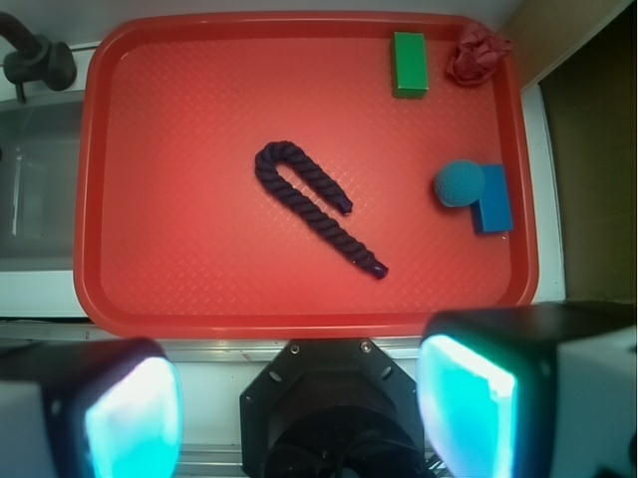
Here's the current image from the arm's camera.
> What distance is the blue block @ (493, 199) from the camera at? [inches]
about 11.4 in
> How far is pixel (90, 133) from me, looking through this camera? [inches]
about 11.3 in
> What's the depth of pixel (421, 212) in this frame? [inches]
about 11.9 in
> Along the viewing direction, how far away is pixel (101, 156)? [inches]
about 11.7 in
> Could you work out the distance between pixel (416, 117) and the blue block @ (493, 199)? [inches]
about 4.2 in
